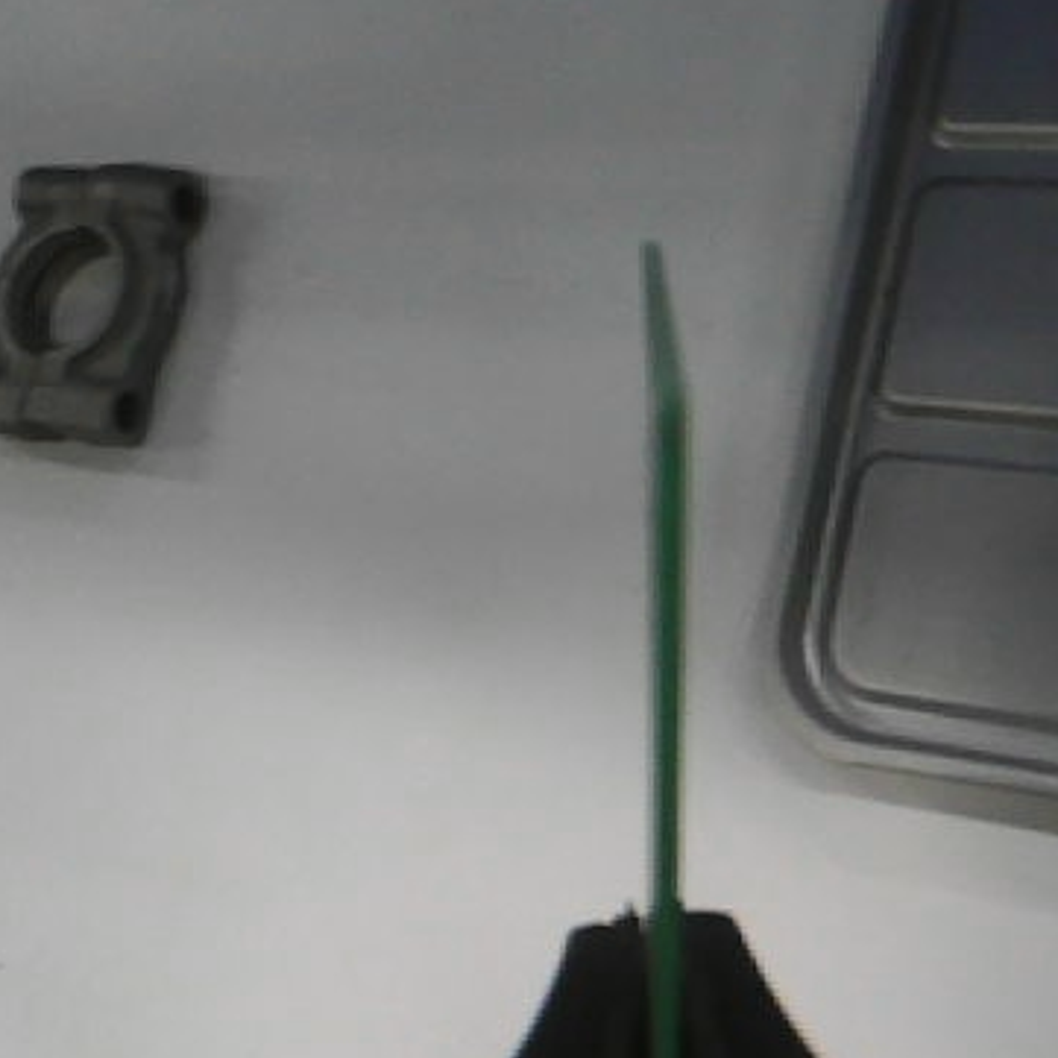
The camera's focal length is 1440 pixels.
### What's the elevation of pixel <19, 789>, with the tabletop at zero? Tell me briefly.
Relative to the tabletop, the height of pixel <19, 789> is 0 millimetres.

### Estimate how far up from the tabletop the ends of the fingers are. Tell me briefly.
The fingertips are 106 millimetres off the tabletop.

